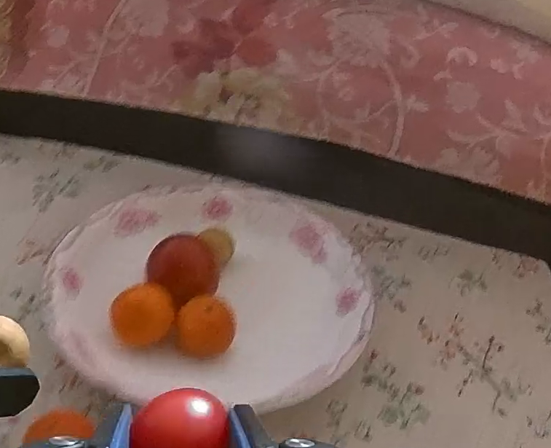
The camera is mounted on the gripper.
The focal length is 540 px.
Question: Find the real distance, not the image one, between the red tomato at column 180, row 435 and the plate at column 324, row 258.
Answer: 219 millimetres

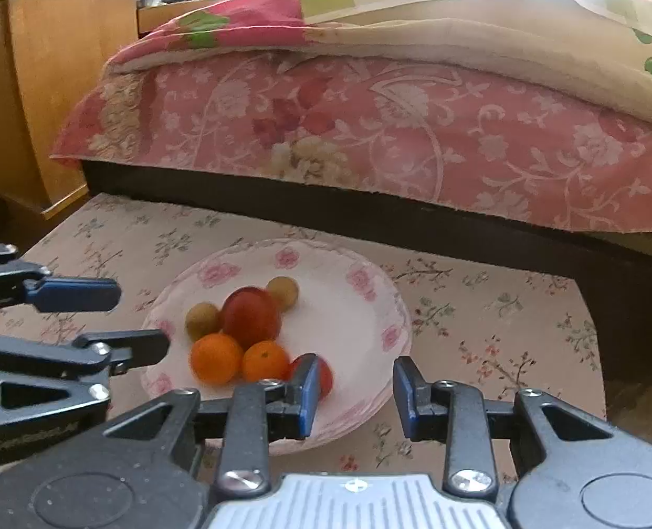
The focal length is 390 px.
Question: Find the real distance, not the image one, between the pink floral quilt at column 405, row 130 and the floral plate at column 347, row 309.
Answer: 151 millimetres

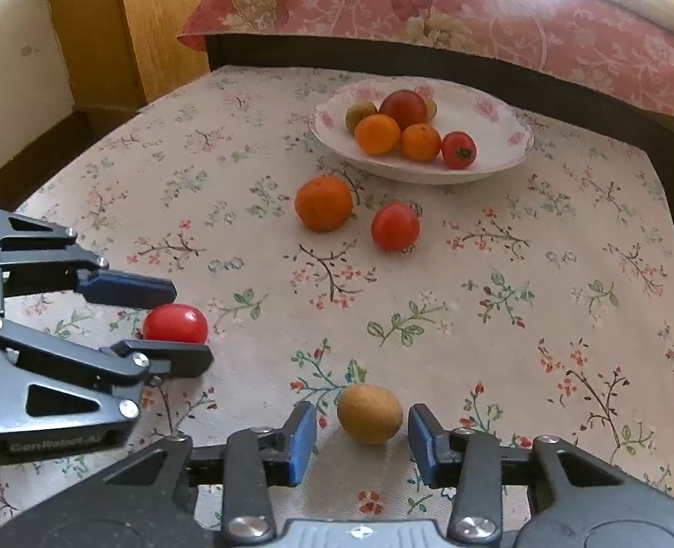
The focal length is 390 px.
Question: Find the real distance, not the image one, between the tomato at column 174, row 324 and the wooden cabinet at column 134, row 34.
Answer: 844 millimetres

